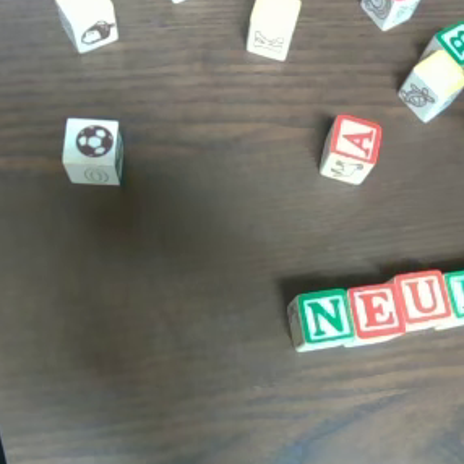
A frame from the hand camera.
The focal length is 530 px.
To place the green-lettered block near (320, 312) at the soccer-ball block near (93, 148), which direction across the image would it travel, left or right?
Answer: left
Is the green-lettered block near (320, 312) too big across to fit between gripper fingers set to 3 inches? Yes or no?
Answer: no
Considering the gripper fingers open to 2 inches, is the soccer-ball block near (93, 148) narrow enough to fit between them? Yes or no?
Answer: yes
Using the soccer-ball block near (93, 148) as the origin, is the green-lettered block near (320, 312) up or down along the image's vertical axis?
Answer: down
